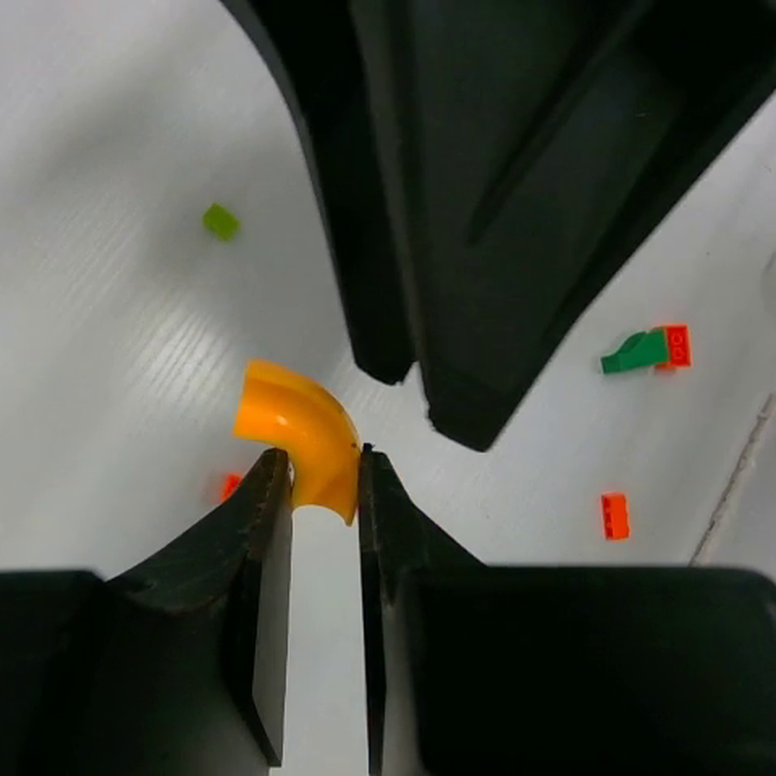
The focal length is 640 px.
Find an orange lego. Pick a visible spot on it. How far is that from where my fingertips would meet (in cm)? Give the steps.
Where the fingertips would meet: pixel (328, 467), depth ~ 14.9 cm
Orange lego: pixel (615, 501), depth ~ 33.9 cm
Forward = object depth - fingertip depth = 33.9 - 14.9 = 19.0 cm
Right of the fingertips ~ 14.6 cm
Down from the fingertips ~ 4.2 cm
Total distance = sqrt(forward**2 + right**2 + down**2) = sqrt(19.0**2 + 14.6**2 + 4.2**2) = 24.3 cm
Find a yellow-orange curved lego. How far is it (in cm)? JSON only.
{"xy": [288, 411], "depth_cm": 14.0}
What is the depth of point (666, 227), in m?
0.362
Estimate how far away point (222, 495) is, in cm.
28.9
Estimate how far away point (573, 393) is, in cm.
34.1
